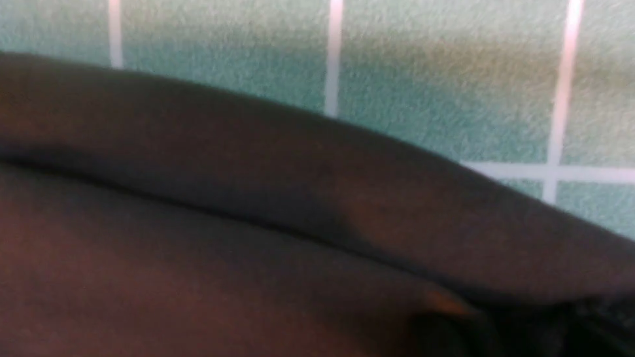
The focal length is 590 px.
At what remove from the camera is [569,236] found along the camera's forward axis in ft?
0.398

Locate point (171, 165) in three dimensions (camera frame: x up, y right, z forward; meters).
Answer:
(0.003, -0.030, 0.122)

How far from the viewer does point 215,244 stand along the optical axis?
123 mm

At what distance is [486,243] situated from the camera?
4.77 inches

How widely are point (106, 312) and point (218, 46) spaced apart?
63 millimetres

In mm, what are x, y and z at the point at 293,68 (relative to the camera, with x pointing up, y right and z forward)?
(24, -5, 130)

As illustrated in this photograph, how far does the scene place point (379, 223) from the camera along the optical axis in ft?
0.402

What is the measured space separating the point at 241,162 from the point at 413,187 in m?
0.036

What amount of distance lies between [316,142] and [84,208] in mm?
50

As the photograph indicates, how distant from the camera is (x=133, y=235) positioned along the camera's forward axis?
122 mm

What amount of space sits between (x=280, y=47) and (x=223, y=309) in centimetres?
5.8

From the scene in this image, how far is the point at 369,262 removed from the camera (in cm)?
12.3

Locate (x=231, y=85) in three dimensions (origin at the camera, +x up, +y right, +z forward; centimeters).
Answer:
(2.1, -1.9, 13.3)

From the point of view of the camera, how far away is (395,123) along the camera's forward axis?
0.429ft

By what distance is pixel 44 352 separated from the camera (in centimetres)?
13.0

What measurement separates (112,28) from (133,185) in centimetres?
3.6

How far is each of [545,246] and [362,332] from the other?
0.041 m

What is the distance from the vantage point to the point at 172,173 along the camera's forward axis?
12.2 centimetres
